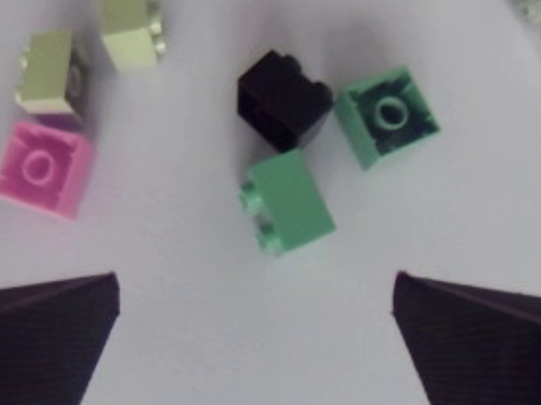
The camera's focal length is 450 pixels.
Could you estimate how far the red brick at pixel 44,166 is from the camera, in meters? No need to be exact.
0.16 meters

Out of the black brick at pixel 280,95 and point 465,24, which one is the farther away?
point 465,24

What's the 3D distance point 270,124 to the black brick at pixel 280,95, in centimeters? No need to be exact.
2 centimeters

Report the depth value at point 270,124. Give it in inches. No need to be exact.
7 inches

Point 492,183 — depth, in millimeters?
191 millimeters

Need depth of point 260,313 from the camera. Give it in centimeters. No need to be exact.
17 centimeters

